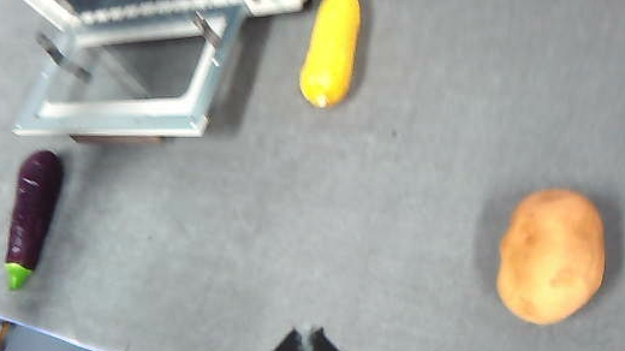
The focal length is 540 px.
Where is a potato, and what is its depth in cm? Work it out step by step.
Position in the image: (553, 254)
Edges: (551, 189), (551, 323)
Apparent span = 323 - 189 = 134 px
Actual span ~ 9.0 cm
Depth = focal length * actual span / apparent span = 540 * 9.0 / 134 = 36.3 cm
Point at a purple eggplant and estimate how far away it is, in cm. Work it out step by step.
Position in the image: (33, 215)
Edges: (15, 288), (46, 150)
Apparent span = sqrt((46 - 15)**2 + (288 - 150)**2) = 141 px
Actual span ~ 16.6 cm
Depth = focal length * actual span / apparent span = 540 * 16.6 / 141 = 63.6 cm
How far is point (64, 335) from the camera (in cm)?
57.6
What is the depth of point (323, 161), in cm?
51.3
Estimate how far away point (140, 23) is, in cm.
64.4
